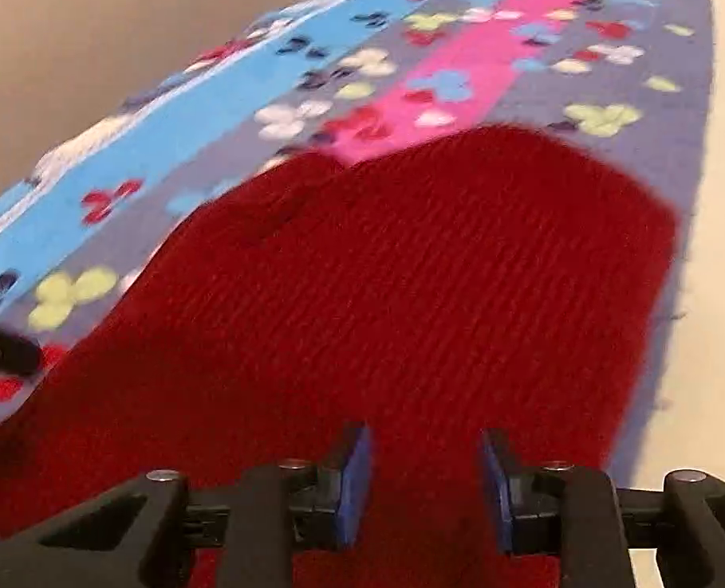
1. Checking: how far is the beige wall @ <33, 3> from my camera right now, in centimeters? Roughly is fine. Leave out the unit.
114
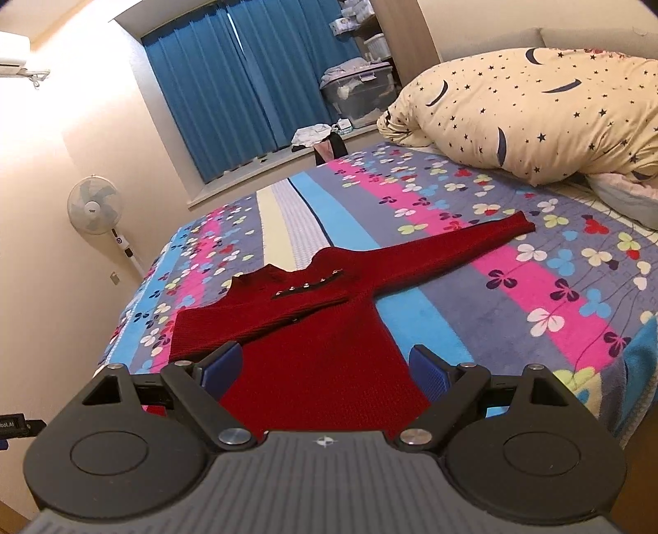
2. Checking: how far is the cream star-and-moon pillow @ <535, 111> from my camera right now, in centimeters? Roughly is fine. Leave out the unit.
60
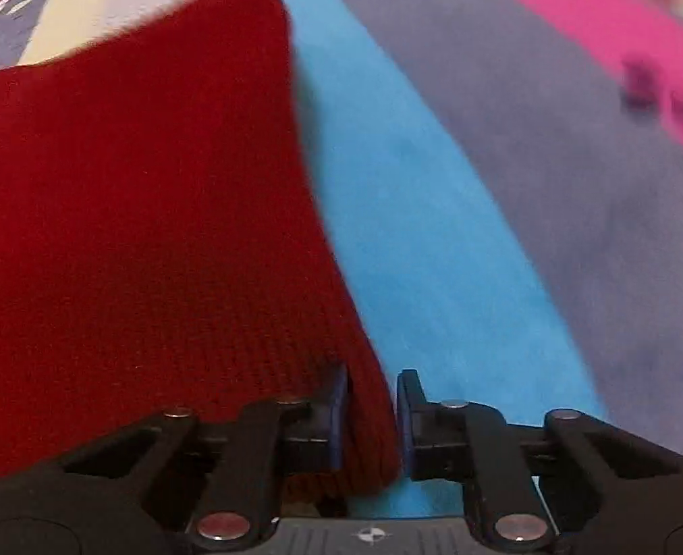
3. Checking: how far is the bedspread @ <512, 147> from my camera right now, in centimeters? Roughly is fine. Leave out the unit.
24
